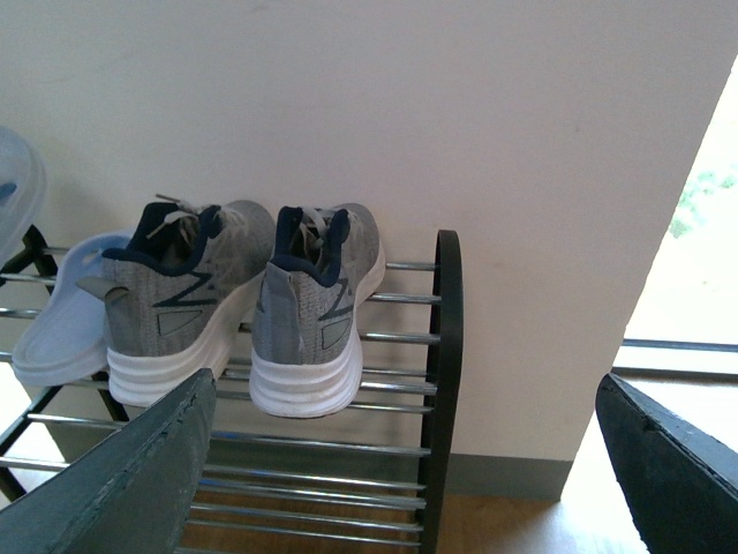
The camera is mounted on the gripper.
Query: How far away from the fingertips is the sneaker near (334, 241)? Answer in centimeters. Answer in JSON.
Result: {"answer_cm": 25.7}
